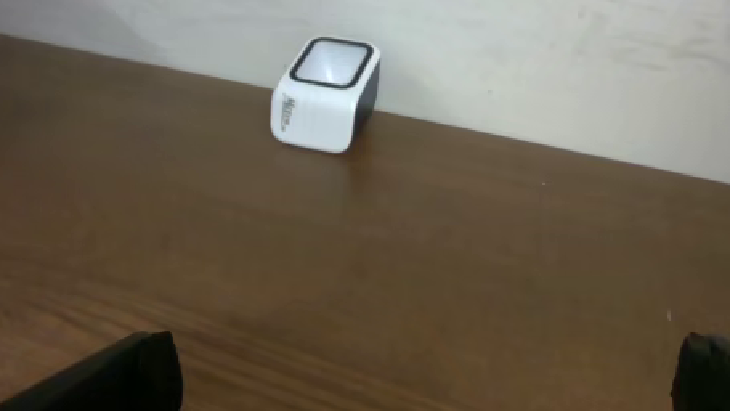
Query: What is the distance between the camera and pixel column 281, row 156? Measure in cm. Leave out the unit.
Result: 53.9
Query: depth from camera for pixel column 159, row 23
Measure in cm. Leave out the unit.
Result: 71.3
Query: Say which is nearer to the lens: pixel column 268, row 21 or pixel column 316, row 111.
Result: pixel column 316, row 111
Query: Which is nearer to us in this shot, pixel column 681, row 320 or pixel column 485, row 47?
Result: pixel column 681, row 320
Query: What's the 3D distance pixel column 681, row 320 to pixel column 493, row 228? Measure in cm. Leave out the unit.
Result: 15.9
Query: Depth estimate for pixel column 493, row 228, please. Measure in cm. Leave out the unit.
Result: 44.8
